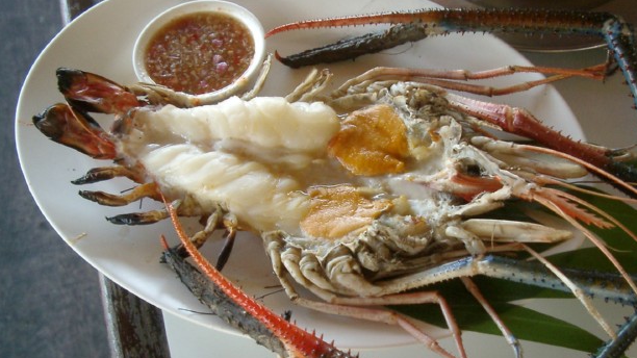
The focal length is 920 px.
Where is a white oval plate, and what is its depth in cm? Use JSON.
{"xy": [274, 9], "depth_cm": 52.1}
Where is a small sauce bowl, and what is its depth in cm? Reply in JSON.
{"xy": [201, 50], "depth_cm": 49.4}
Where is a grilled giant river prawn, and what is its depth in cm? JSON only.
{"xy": [373, 212], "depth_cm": 44.8}
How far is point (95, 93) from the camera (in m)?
0.461
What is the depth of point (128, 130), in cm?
46.1
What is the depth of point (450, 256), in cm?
44.8
